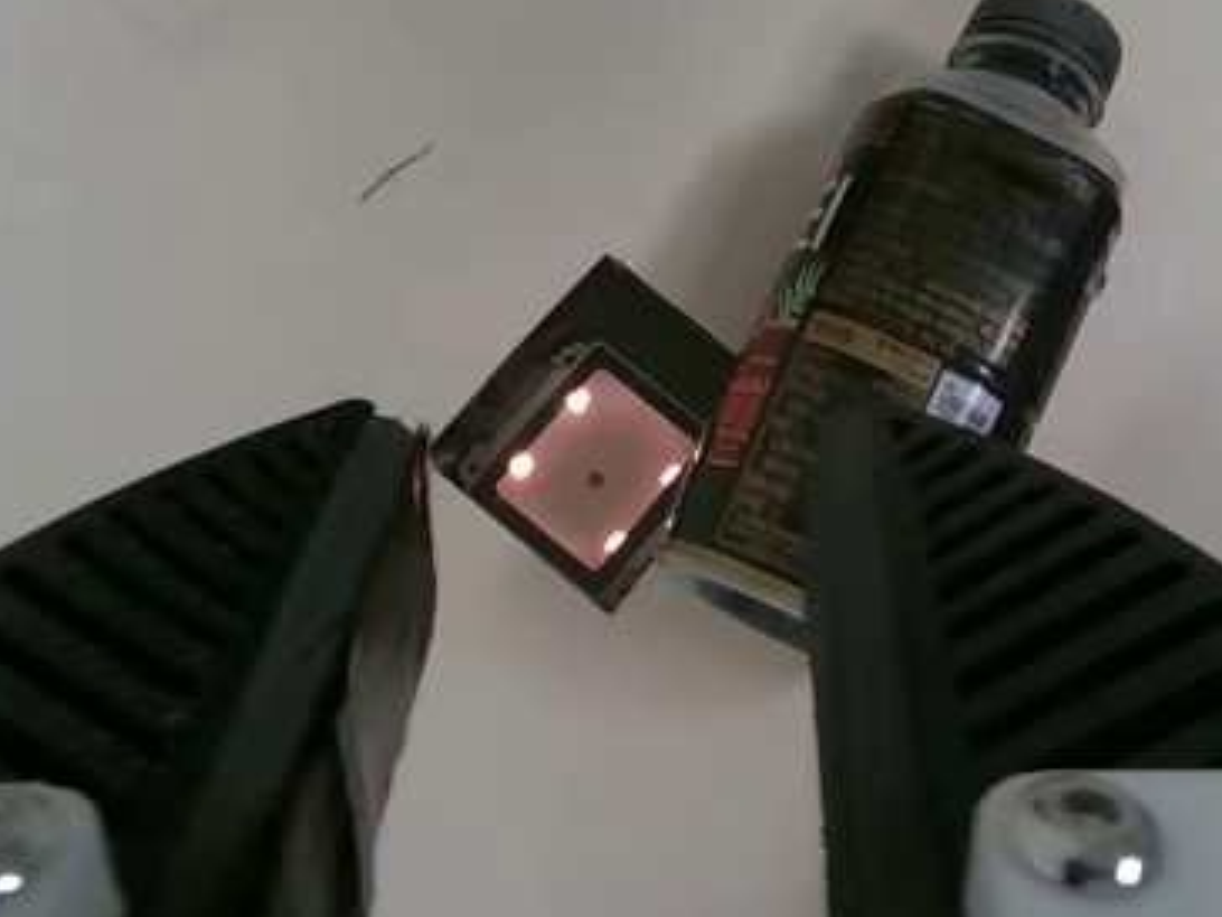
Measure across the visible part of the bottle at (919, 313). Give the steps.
Actual span: about 6.3 cm
Endpoints: (792, 249), (1053, 380)
Span in the image = sqrt((1053 - 792)^2 + (380 - 249)^2) = 292 px
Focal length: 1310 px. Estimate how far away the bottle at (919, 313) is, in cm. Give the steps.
Depth = focal length * actual span / span in the image = 1310 * 6.3 / 292 = 28.3 cm
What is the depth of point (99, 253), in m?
0.329
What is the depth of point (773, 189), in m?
0.352
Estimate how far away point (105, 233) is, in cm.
33.1
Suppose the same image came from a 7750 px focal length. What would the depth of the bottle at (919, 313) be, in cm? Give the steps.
Depth = focal length * actual span / span in the image = 7750 * 6.3 / 292 = 167.2 cm
